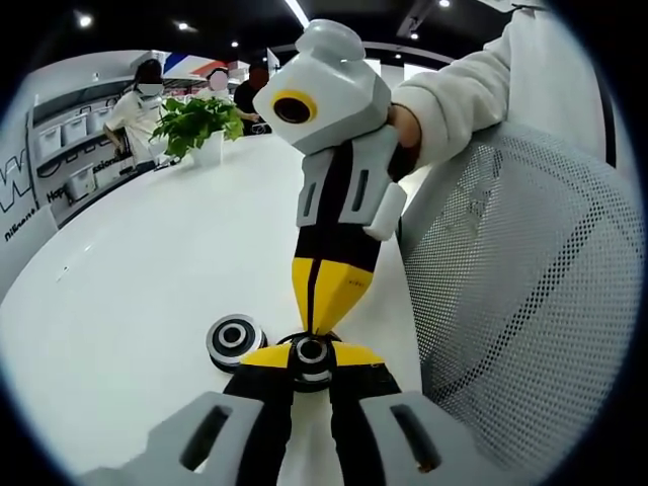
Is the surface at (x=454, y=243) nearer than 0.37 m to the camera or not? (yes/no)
yes

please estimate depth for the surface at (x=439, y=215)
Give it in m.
It's about 0.225 m away.

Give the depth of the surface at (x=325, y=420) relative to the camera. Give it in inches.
The surface at (x=325, y=420) sits about 3.9 in away.

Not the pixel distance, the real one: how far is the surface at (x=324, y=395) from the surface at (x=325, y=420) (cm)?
About 1.8 cm apart.

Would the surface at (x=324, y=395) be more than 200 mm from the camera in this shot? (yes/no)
no

